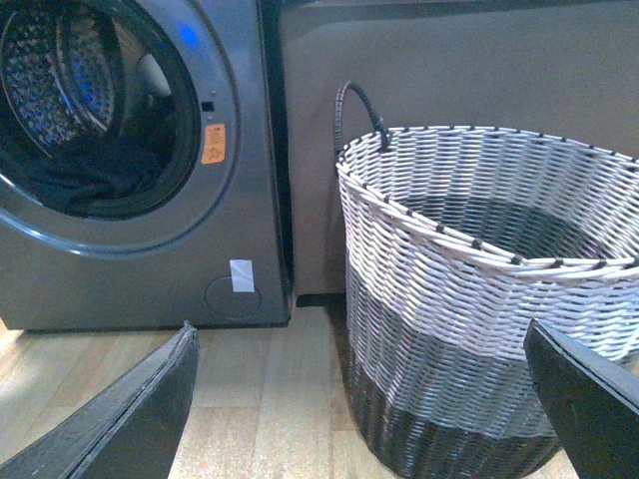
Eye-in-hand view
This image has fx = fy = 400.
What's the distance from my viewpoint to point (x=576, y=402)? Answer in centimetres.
7.9 cm
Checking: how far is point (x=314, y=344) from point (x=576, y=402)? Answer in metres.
0.713 m
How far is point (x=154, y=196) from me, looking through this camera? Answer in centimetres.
63.2 cm
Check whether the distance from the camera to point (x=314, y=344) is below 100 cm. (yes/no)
Yes
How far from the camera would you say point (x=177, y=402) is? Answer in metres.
0.086 m
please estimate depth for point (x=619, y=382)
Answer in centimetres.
7.8 cm
